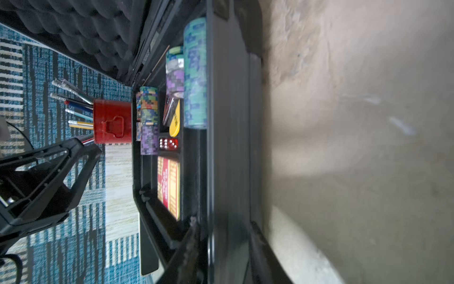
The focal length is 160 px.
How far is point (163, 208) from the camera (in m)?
0.24
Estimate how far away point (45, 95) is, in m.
0.38
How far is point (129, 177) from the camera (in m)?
0.48
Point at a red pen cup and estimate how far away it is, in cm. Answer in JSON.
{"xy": [111, 124], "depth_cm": 32.2}
